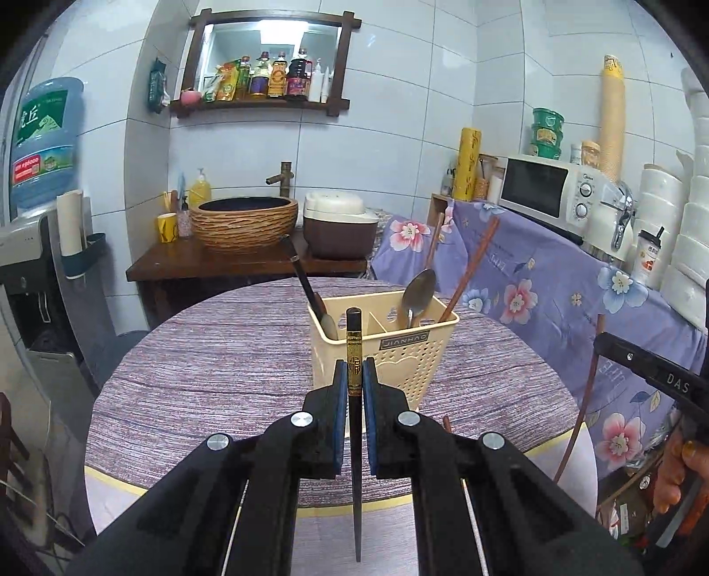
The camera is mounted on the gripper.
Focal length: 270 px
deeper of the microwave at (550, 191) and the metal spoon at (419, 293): The microwave
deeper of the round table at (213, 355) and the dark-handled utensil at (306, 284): The round table
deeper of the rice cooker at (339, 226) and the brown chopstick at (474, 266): The rice cooker
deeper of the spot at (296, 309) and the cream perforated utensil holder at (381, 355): The spot at (296, 309)
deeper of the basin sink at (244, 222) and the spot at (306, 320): The basin sink at (244, 222)
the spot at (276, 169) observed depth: 104 cm
